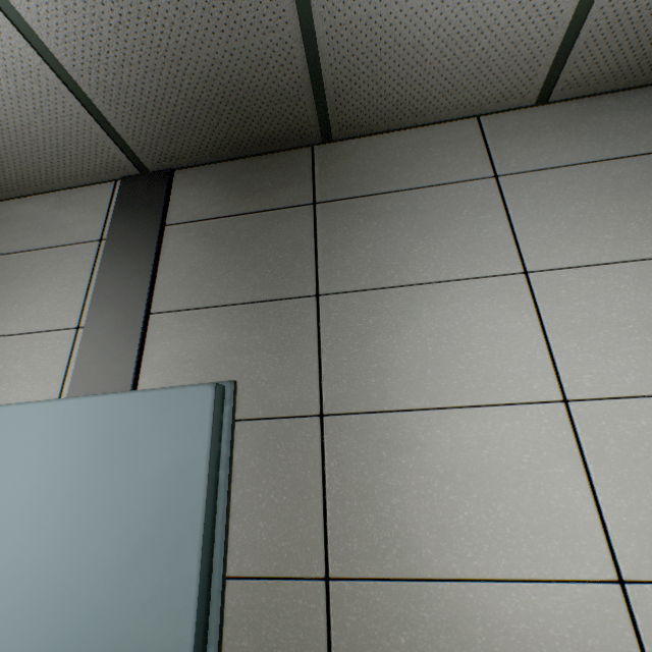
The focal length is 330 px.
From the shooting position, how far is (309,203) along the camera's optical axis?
155 cm

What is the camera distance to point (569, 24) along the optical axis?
1.25 m

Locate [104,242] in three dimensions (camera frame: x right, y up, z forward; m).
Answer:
(-1.14, 0.43, 1.67)

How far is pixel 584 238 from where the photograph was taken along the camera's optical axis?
1.26 m

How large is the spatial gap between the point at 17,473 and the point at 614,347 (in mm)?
2084

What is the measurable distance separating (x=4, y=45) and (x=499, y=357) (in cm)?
215

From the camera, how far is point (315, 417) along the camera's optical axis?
1184mm

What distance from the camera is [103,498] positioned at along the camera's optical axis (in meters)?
1.01

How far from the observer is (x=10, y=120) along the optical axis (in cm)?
148

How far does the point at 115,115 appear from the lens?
148 cm

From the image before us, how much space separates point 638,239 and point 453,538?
1272mm

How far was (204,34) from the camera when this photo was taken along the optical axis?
3.98ft

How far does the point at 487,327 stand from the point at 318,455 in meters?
0.77

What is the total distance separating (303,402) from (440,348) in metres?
0.55

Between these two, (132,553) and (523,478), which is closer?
(132,553)

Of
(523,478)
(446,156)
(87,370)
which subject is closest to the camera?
(523,478)

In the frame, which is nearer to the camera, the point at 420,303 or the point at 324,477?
the point at 324,477

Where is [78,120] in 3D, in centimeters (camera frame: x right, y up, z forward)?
(-113, 94, 149)

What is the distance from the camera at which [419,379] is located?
3.85 ft

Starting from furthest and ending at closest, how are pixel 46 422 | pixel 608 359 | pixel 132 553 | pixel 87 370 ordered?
1. pixel 87 370
2. pixel 46 422
3. pixel 608 359
4. pixel 132 553

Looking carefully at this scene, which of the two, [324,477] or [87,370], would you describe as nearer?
[324,477]

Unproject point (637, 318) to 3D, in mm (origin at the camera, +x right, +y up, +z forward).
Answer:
(1078, 26, 1129)

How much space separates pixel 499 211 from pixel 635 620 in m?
1.36
